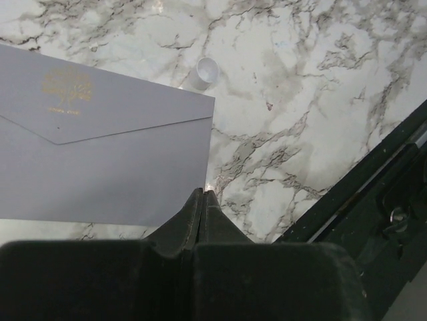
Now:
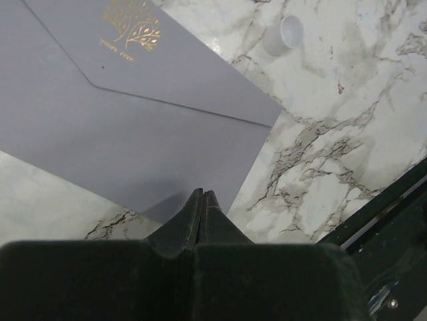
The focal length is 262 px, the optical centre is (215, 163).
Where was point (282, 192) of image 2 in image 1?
[228, 203]
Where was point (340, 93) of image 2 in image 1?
[270, 109]
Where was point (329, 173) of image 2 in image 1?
[272, 180]
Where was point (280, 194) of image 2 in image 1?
[226, 204]
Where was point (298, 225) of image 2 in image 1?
[249, 230]
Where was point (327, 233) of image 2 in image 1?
[280, 234]
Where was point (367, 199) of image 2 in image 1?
[315, 199]
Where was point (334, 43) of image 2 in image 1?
[256, 69]
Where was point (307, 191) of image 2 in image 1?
[253, 199]
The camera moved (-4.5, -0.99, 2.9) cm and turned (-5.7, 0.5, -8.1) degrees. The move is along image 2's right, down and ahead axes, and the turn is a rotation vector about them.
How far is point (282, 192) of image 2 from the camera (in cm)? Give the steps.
Same point in image 1: (228, 203)
Lens distortion: small
Without the rotation = (228, 203) rotated by (5.7, -0.5, 8.1) degrees = (222, 178)
Disparity in x = 222 - 282 = -60 px
Pixels from centre = 222 - 215 = 7 px
Depth = (focal length × move right - pixels from centre × move ahead) / disparity = (262 × (-4.5) - 7 × 2.9) / (-60) = (-1179 - 20.3) / (-60) = -1199.3 / (-60) = 20.0 cm
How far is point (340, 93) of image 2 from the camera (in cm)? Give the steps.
Same point in image 1: (270, 109)
Lens distortion: small
Without the rotation = (270, 109) rotated by (5.7, -0.5, 8.1) degrees = (278, 90)
Disparity in x = 278 - 340 = -62 px
Pixels from centre = 278 - 215 = 63 px
Depth = (focal length × move right - pixels from centre × move ahead) / disparity = (262 × (-4.5) - 63 × 2.9) / (-62) = (-1179 - 182.7) / (-62) = -1361.7 / (-62) = 22.0 cm
